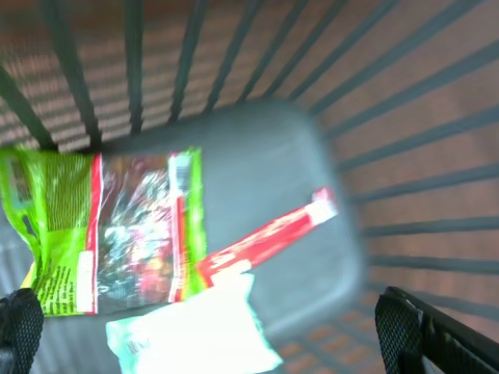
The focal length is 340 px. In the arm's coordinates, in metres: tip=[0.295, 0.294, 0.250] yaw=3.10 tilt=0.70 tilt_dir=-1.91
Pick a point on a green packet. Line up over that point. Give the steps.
Green packet: at (104, 212)
Spot straight below the gripper: (150, 273)
Gap right in the image ≈ -0.044 m
Gap up in the image ≈ 0.054 m
Image right, in the arm's axes = (cos(yaw), sin(yaw)) = (cos(3.10), sin(3.10)) = (-0.999, 0.042)
Image up, in the arm's axes = (-sin(yaw), cos(yaw)) = (-0.042, -0.999)
Move = gap right * image right + gap up * image up = -0.044 * (-0.999, 0.042) + 0.054 * (-0.042, -0.999) = (0.042, -0.056) m
Goal = tip + move = (0.295, 0.294) + (0.042, -0.056) = (0.337, 0.238) m
Length of the move = sqrt(0.042^2 + (-0.056)^2) = 0.070 m
Lined up before the move (within 0.02 m)? 0.070 >= 0.02, so no
